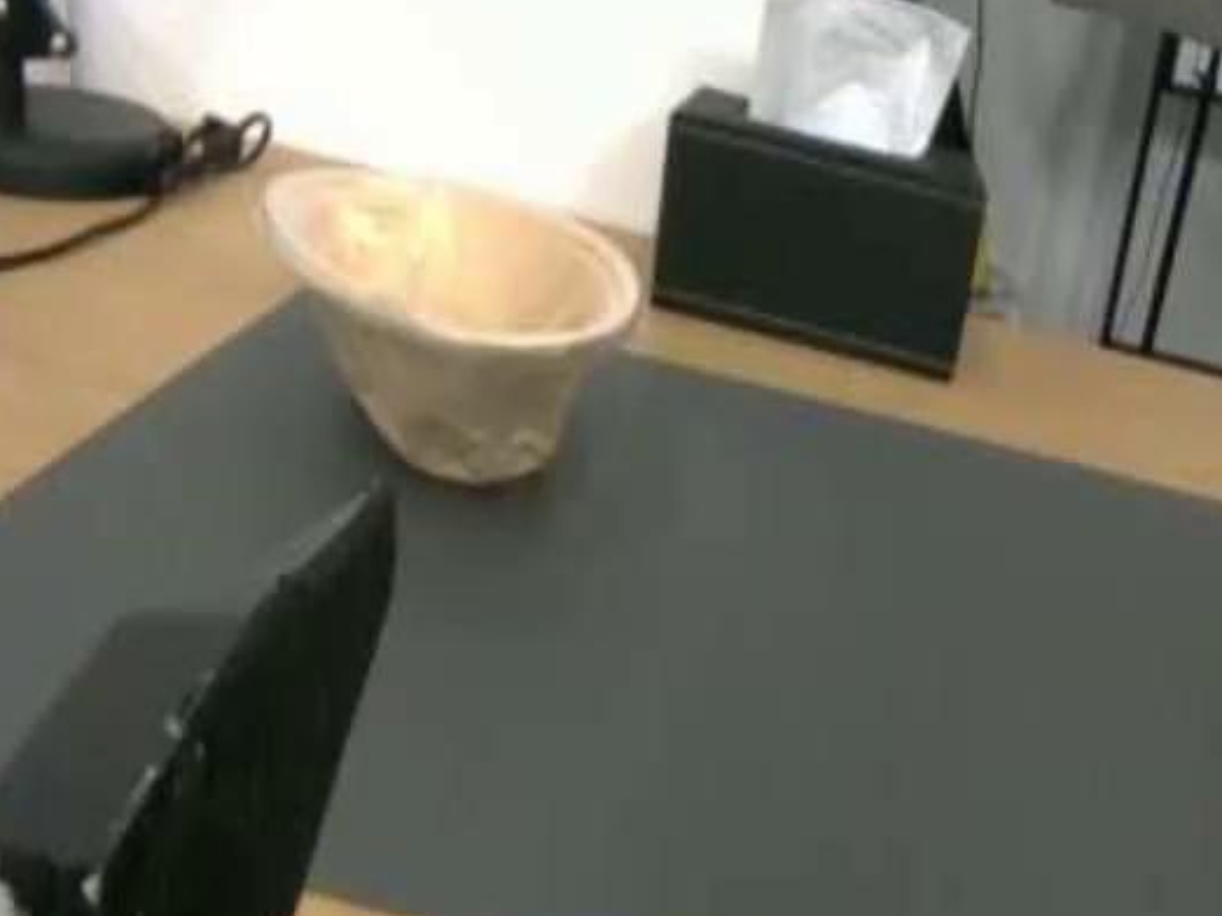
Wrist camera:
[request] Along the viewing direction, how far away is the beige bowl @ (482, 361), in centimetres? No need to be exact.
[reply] 43 cm
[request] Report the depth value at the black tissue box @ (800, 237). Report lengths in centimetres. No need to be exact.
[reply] 71 cm
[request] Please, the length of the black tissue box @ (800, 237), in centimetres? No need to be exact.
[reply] 20 cm
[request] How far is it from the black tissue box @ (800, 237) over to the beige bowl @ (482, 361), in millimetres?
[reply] 327 mm
